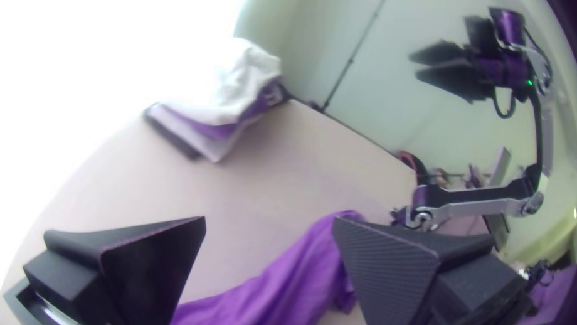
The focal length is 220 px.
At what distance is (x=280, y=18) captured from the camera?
1.294 m

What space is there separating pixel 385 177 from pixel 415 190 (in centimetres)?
14.0

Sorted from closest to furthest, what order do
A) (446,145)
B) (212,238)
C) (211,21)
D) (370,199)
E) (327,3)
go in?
(212,238), (370,199), (211,21), (327,3), (446,145)

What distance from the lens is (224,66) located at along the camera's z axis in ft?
1.260

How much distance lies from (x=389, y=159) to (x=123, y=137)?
70.2 centimetres

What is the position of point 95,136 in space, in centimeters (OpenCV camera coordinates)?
(-40.9, -6.0, 32.4)

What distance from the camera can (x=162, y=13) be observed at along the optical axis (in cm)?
41.3

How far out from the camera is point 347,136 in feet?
1.969

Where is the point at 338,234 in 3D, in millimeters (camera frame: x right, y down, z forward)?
(25, 35, 100)

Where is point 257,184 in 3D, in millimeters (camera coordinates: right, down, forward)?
(-58, 42, 401)

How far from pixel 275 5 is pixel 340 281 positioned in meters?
1.417

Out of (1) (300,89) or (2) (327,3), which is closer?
(2) (327,3)

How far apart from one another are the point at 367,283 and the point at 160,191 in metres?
0.352

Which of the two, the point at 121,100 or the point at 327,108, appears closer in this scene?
the point at 121,100

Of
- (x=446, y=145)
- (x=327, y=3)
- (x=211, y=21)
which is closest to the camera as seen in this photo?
(x=211, y=21)

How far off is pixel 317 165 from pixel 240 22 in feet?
2.658

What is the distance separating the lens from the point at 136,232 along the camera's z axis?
5.5 centimetres

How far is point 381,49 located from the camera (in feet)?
4.787

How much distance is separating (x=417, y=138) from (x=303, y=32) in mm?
1420

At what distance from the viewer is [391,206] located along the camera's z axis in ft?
1.618

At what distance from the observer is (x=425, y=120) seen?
66.05 inches

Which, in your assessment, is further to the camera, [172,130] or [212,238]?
[172,130]

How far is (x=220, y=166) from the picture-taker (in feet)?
1.301
